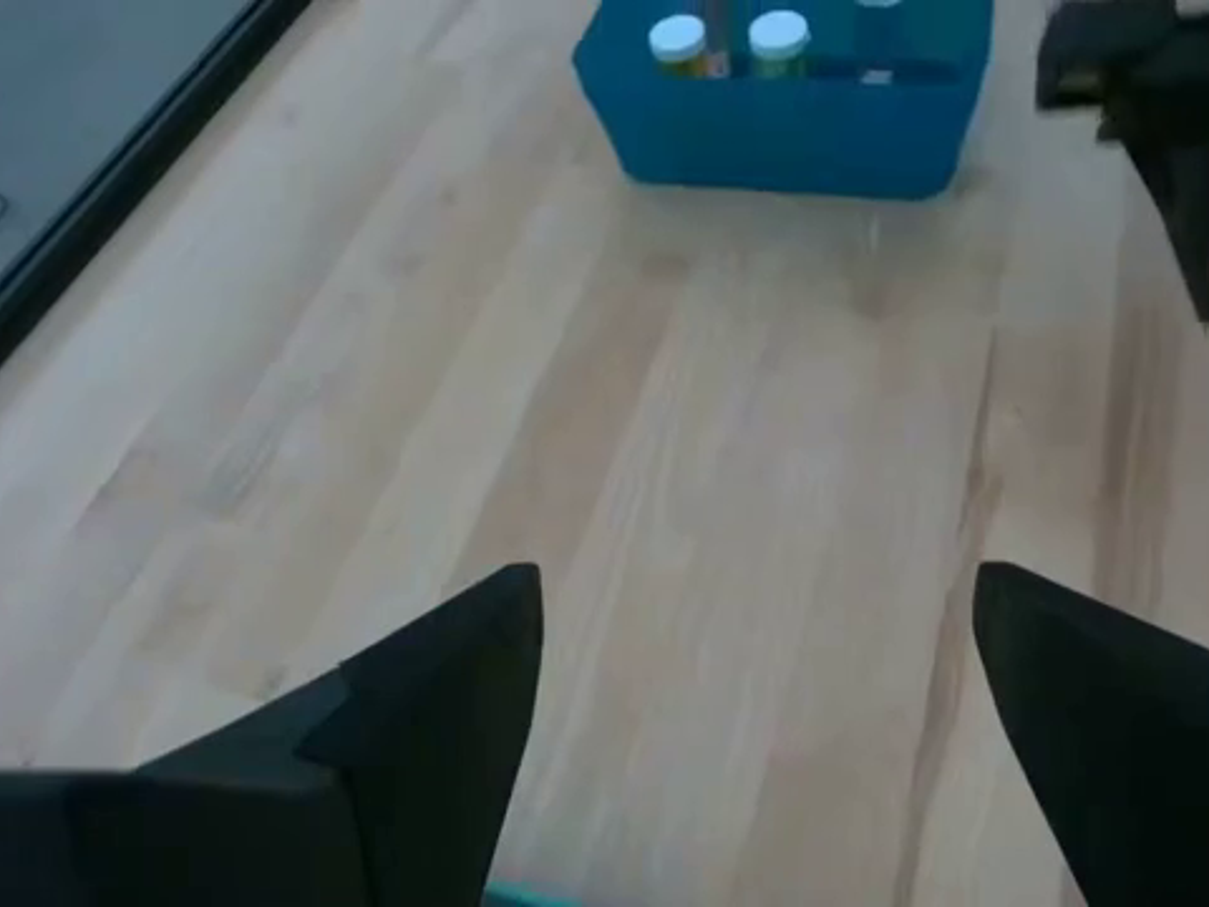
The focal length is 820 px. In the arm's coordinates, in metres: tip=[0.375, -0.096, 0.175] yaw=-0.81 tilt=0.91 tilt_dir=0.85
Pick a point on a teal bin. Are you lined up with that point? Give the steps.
Teal bin: pixel (824, 134)
Where the gripper would land if lowered vertically: (785, 815)
Error right in the image: about 0.036 m
Error up in the image: about 0.276 m
Image right, in the arm's axes = (cos(yaw), sin(yaw)) = (cos(-0.81), sin(-0.81)) = (0.689, -0.724)
Image up, in the arm's axes = (-sin(yaw), cos(yaw)) = (0.724, 0.689)
Move = error right * image right + error up * image up = 0.036 * (0.689, -0.724) + 0.276 * (0.724, 0.689) = (0.225, 0.164) m
Goal = tip + move = (0.375, -0.096) + (0.225, 0.164) = (0.600, 0.068) m
Length of the move = sqrt(0.225^2 + 0.164^2) = 0.278 m
Lined up (within 0.02 m)? 0.278 >= 0.02, so no
